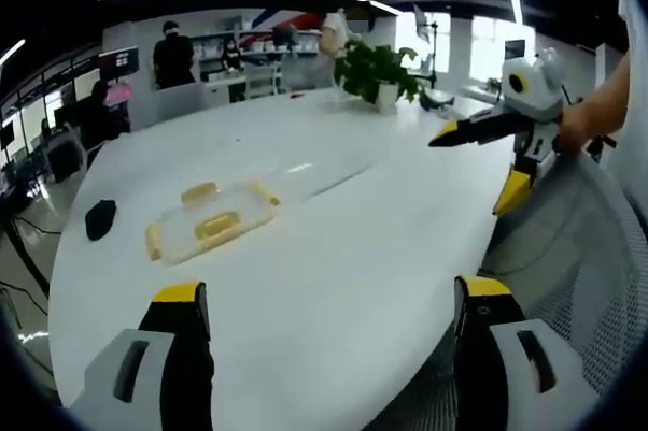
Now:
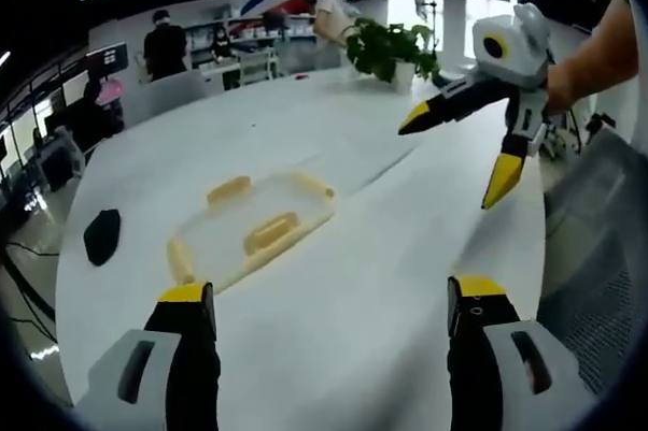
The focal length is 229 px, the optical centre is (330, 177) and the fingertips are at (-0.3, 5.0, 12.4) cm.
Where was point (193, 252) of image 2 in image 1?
[162, 236]
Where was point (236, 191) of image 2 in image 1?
[203, 194]
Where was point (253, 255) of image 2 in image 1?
[202, 240]
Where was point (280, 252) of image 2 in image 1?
[226, 240]
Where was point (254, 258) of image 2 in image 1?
[204, 242]
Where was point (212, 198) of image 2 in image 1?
[185, 197]
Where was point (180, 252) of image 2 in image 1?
[153, 236]
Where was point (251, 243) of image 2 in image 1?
[201, 231]
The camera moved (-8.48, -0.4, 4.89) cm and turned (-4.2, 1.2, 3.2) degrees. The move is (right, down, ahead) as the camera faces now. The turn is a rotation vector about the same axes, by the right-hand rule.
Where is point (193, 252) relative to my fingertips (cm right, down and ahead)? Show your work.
In image 1: (162, 236)
Lens distortion: too large to triangulate
Depth by eye ≈ 20.6 cm
Right of the camera ≈ -14.9 cm
Down from the camera ≈ 8.1 cm
Offset = (right, down, depth) - fingertips = (-14.9, 8.1, 20.6) - (-0.3, 5.0, 12.4) = (-14.6, 3.1, 8.2) cm
Between the fingers? no
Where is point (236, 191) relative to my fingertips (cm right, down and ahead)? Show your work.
In image 1: (203, 194)
Lens distortion: too large to triangulate
Depth by eye ≈ 26.4 cm
Right of the camera ≈ -11.6 cm
Down from the camera ≈ 1.8 cm
Offset = (right, down, depth) - fingertips = (-11.6, 1.8, 26.4) - (-0.3, 5.0, 12.4) = (-11.3, -3.2, 14.0) cm
Between the fingers? no
